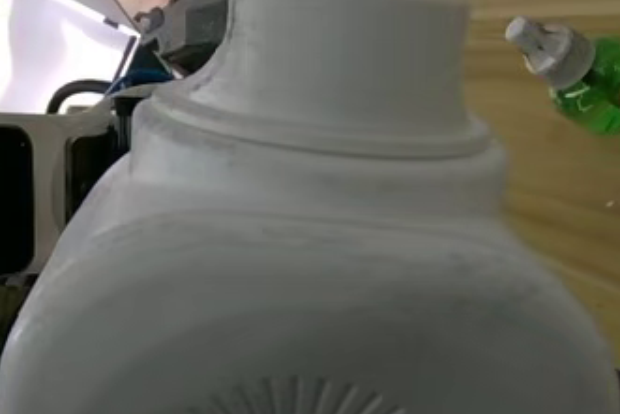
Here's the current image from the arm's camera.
Q: To centre the white cap at (559, 51) by trimming the frame, which side should I trim, left or right?
A) left
B) right
A: A
Q: Turn this picture through a half turn: is the white cap at (559, 51) then on the right or left of it?
A) left
B) right
A: A
